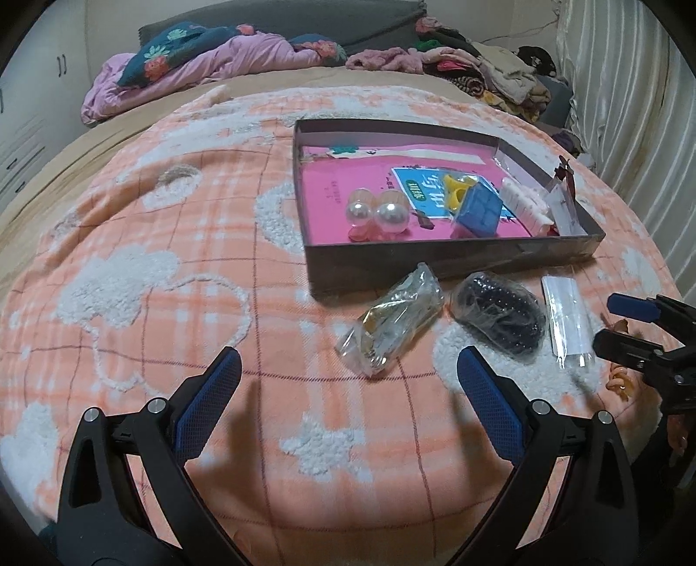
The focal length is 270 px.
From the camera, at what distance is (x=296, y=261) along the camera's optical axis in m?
0.180

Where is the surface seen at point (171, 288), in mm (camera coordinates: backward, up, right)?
(-151, -7, -117)

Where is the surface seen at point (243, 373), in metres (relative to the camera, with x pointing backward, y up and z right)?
(-0.126, -0.050, -0.054)

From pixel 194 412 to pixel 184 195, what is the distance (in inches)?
9.28

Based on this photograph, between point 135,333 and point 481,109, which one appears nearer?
point 135,333

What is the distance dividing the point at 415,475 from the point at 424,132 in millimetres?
362

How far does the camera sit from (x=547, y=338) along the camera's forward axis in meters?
0.153

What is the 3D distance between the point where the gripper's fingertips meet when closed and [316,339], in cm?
2.1

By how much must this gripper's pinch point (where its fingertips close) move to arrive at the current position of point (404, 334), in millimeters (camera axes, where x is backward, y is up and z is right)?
(-3, 6, 29)

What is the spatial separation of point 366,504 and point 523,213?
270 millimetres

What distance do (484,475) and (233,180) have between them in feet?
1.015

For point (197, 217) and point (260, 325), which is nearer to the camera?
point (260, 325)

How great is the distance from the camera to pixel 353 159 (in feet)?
0.914

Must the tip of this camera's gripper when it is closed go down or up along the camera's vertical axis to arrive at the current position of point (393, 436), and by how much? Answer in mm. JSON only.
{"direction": "down", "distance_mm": 43}

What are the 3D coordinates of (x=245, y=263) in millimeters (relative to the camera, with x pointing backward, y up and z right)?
(-173, 10, -69)

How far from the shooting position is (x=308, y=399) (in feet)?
0.403

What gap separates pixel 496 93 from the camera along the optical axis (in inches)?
47.26

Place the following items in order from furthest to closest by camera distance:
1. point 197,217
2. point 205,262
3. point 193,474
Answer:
point 197,217 → point 205,262 → point 193,474

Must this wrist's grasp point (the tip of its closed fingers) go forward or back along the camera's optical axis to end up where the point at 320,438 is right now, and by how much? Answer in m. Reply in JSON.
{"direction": "back", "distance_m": 0.019}

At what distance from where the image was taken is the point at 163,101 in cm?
76.1

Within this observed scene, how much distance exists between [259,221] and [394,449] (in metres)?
0.185

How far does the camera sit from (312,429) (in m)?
0.114

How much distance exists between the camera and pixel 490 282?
14.0 centimetres

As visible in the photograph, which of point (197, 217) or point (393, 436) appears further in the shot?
point (197, 217)

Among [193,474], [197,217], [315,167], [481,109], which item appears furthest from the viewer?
[481,109]

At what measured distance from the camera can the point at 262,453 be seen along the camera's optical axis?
104 millimetres
